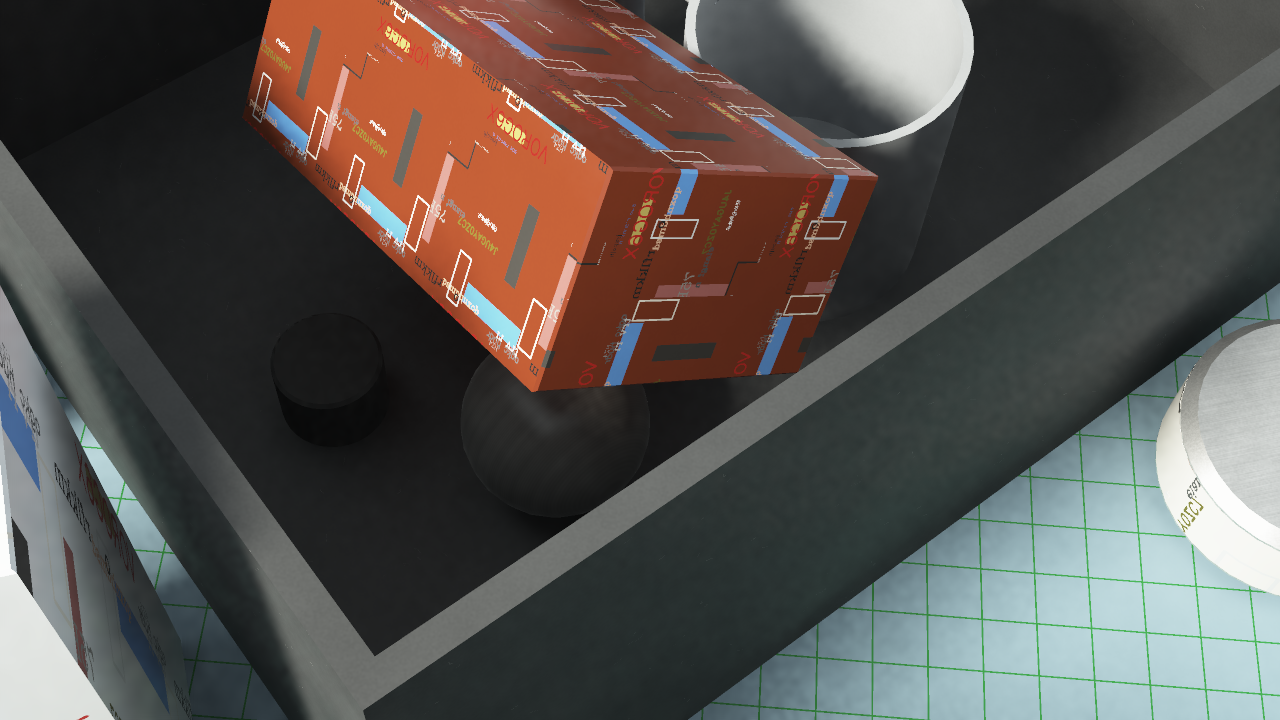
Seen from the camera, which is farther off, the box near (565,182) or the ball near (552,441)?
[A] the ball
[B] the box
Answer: A
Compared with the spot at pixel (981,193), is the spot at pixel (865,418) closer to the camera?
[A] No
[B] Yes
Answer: B
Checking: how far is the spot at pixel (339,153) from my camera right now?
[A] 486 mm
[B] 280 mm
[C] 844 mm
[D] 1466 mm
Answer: A
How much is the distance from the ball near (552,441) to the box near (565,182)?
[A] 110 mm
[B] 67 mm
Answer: A
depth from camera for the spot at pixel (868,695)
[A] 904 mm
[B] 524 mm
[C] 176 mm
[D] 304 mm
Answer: B
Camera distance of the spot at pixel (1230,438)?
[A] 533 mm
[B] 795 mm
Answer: A
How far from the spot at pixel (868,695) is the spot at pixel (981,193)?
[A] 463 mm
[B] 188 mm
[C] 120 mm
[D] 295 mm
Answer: B
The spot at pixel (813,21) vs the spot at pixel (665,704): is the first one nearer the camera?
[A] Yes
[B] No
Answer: B
